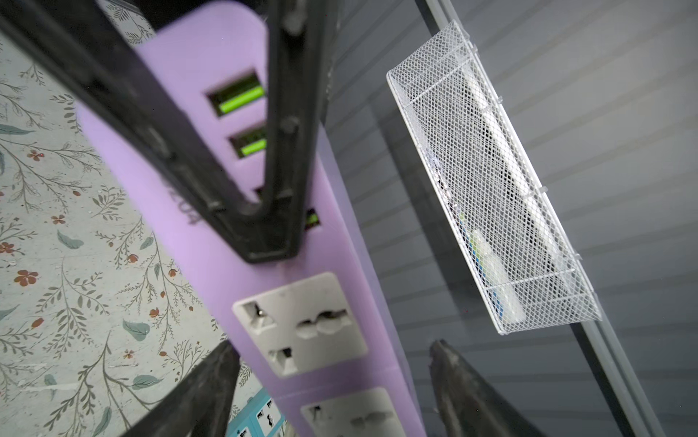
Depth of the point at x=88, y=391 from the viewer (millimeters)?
272 mm
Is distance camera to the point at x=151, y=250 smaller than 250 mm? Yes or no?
no
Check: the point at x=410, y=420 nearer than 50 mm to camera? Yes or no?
no
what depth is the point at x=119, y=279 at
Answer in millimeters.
324 mm
